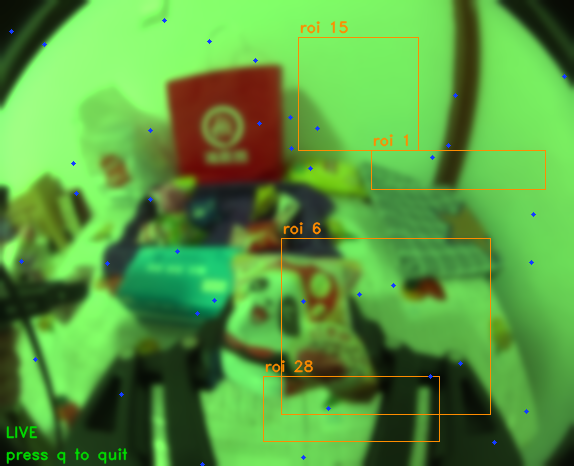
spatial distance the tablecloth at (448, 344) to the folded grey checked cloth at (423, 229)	8 in
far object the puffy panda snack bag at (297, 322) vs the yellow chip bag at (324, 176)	The yellow chip bag
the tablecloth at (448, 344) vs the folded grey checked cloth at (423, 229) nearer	The tablecloth
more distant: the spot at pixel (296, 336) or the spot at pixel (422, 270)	The spot at pixel (422, 270)
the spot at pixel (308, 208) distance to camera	15 in
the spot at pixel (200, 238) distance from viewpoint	14 in
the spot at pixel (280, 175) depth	17 in
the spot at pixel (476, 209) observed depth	16 in
